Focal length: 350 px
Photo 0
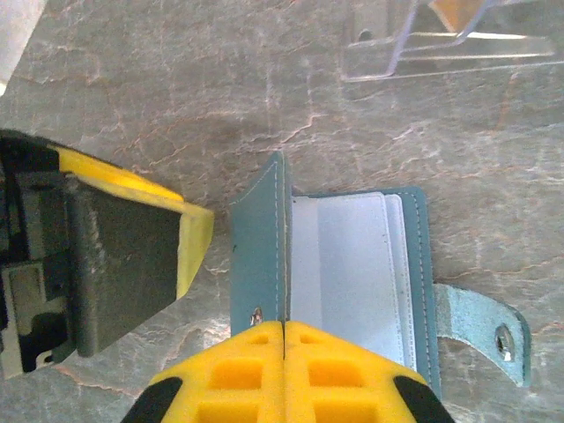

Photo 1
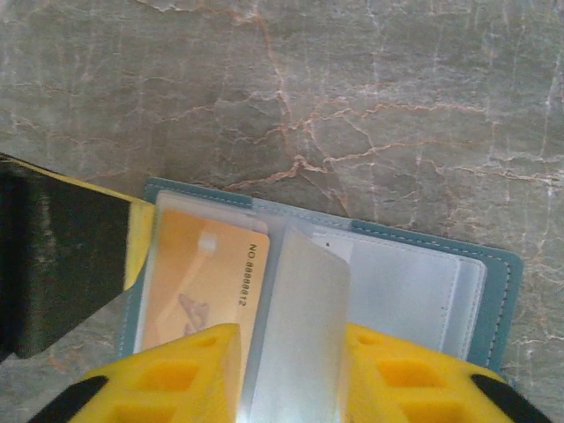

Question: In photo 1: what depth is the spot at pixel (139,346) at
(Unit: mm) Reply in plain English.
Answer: 169 mm, roughly.

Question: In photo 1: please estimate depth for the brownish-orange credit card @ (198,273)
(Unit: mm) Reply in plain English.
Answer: The depth is 144 mm.

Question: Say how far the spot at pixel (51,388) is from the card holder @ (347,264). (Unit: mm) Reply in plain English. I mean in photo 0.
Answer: That's roughly 201 mm.

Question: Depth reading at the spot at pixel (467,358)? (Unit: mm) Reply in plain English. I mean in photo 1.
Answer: Somewhere near 121 mm.

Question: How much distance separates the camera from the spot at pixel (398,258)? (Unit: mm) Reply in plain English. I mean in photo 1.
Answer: 127 mm or so.

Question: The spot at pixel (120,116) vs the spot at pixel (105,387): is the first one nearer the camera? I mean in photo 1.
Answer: No

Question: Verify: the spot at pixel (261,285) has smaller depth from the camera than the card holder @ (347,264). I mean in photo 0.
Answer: Yes

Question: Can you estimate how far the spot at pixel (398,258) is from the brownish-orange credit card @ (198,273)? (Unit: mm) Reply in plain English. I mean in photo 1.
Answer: The distance is about 80 mm.

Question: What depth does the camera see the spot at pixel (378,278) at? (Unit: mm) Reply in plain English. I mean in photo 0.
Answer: The depth is 149 mm.

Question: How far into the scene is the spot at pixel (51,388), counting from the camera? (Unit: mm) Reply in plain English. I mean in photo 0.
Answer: It's roughly 211 mm from the lens.

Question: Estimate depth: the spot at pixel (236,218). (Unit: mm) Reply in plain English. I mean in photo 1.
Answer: About 140 mm from the camera.

